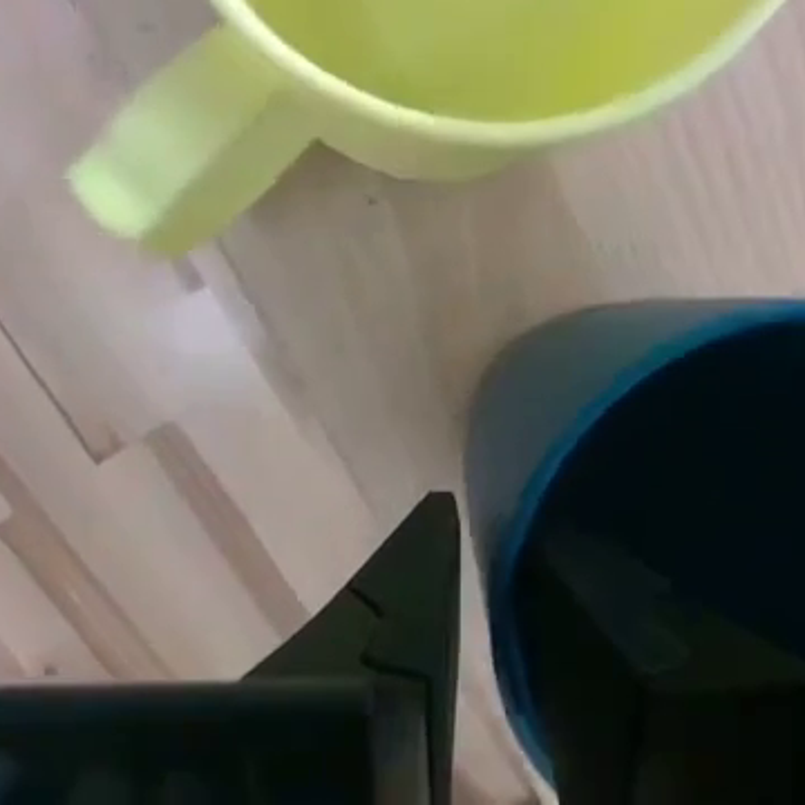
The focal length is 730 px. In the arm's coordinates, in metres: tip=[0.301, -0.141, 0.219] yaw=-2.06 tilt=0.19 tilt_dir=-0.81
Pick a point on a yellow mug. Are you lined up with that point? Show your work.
Yellow mug: at (437, 86)
Going straight down, the gripper lands at: (452, 418)
Offset right in the picture: about -0.003 m
Offset up in the picture: about 0.081 m
Picture right, in the arm's axes = (cos(yaw), sin(yaw)) = (cos(-2.06), sin(-2.06)) = (-0.470, -0.883)
Picture up, in the arm's axes = (-sin(yaw), cos(yaw)) = (0.883, -0.470)
Move = offset right * picture right + offset up * picture up = -0.003 * (-0.470, -0.883) + 0.081 * (0.883, -0.470) = (0.073, -0.035) m
Target = tip + move = (0.301, -0.141) + (0.073, -0.035) = (0.374, -0.176) m
Length of the move = sqrt(0.073^2 + (-0.035)^2) = 0.081 m
Lined up (within 0.02 m)? 0.081 >= 0.02, so no
